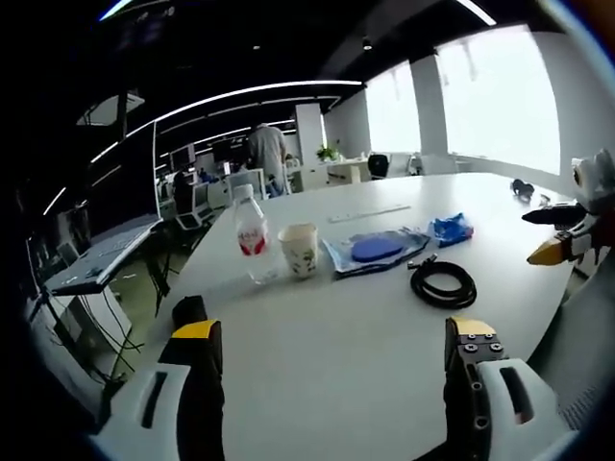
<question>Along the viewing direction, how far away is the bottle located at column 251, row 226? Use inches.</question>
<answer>~12.3 inches</answer>
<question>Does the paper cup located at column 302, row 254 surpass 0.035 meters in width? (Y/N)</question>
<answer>Y</answer>
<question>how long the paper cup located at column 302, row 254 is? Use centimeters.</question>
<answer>~9.8 centimeters</answer>
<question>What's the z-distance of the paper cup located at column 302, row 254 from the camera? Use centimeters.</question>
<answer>~33.5 centimeters</answer>
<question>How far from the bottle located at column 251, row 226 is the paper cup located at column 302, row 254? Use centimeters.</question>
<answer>~9.6 centimeters</answer>
